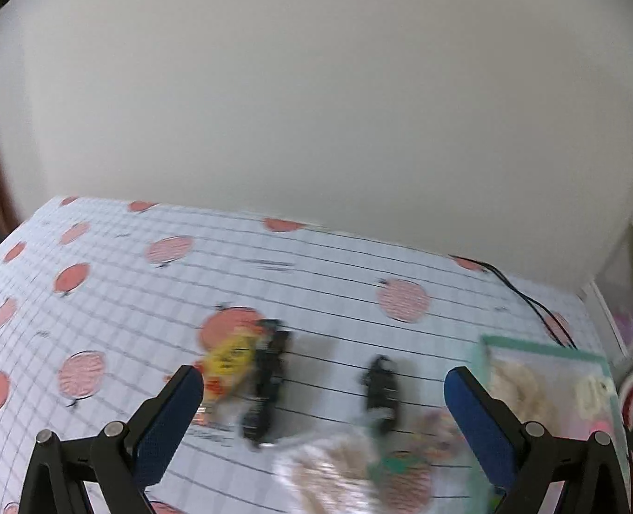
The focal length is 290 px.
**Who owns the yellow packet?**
The photo doesn't show who owns it.

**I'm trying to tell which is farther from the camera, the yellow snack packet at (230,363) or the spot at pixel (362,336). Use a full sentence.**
Of the yellow snack packet at (230,363) and the spot at pixel (362,336), the camera is farther from the spot at pixel (362,336).

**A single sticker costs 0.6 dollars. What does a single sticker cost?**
A single sticker costs 0.6 dollars.

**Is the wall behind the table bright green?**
No, it's a plain off-white.

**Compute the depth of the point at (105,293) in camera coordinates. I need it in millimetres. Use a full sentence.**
From the lens, the point at (105,293) is about 296 millimetres away.

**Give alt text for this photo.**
A black two-fingered gripper reaches over a white tablecloth with dark lines and red fruit shapes, holding packets and small black objects.

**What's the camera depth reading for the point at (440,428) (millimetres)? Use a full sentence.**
The distance from the camera to the point at (440,428) comes out to 204 millimetres.

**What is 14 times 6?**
14 times 6 is 84.

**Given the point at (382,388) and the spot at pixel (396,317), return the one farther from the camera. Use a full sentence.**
Comparing how far the point at (382,388) and the spot at pixel (396,317) are from the camera, the farther is the spot at pixel (396,317).

